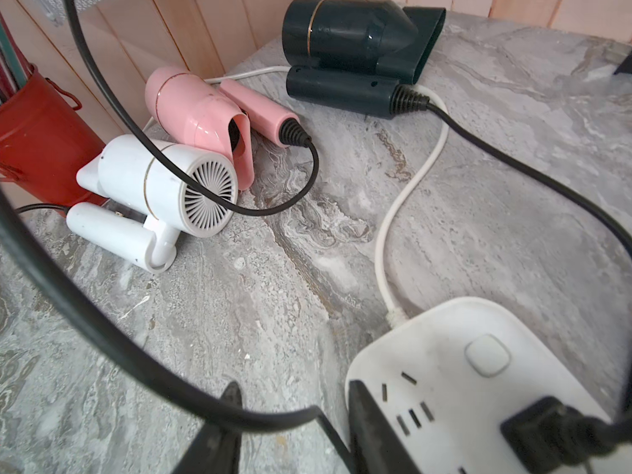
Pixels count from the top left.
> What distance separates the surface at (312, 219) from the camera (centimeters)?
23.8 centimetres.
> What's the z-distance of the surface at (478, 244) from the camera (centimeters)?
20.1 centimetres.
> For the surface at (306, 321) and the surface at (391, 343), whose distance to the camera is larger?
The surface at (306, 321).
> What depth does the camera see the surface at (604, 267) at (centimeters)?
18.0 centimetres.
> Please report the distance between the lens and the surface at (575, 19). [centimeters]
31.9 centimetres.
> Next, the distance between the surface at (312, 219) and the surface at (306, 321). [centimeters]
8.0 centimetres.
